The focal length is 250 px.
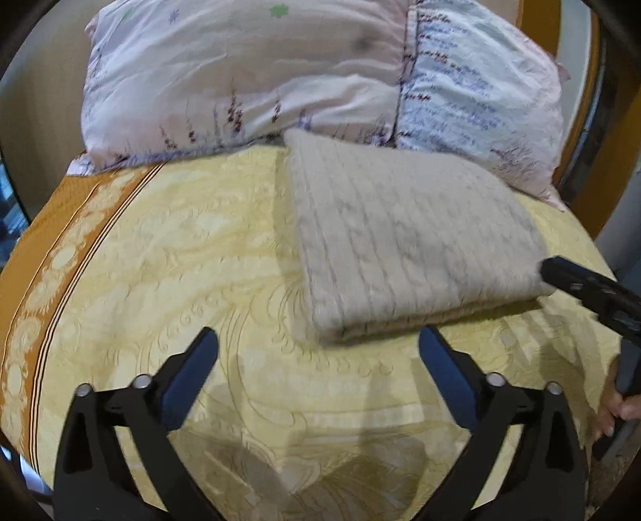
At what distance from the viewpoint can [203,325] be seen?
13.4cm

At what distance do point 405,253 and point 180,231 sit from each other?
17.8 cm

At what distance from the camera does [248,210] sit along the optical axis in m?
0.21

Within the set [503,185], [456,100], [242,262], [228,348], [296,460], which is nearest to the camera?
[296,460]

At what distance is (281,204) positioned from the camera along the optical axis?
216 mm

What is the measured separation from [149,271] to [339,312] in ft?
0.48

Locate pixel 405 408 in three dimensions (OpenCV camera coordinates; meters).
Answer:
(0.048, 0.082, 0.114)

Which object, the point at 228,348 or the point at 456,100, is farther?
the point at 456,100

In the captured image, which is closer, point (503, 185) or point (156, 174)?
point (503, 185)

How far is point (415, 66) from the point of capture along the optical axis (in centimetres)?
26.0

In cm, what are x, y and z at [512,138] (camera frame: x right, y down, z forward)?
(31.0, -19.9, 26.7)

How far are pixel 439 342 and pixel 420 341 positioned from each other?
0.02 meters

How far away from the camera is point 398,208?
0.16 metres

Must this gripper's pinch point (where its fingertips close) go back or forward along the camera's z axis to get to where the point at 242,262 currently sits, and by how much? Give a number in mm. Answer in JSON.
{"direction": "forward", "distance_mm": 39}

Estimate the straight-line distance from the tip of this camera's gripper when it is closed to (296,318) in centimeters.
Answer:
2.1

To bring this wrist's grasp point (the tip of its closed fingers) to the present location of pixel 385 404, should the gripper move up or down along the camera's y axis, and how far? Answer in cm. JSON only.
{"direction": "down", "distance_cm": 4.3}

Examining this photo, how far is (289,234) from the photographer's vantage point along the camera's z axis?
193 millimetres

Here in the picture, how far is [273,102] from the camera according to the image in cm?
25.7

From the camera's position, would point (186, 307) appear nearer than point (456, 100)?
Yes

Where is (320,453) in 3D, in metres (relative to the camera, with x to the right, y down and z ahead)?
(0.000, 0.096, 0.096)

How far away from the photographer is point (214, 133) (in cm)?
26.7

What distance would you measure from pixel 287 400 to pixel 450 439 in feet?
0.32

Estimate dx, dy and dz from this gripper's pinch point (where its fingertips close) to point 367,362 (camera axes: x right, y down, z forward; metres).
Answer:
(0.028, 0.023, 0.002)

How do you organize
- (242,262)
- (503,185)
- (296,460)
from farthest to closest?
(503,185) > (242,262) > (296,460)

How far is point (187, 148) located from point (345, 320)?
12.26 inches

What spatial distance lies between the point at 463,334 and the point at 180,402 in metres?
0.17

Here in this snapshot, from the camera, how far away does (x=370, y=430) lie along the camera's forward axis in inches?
4.18
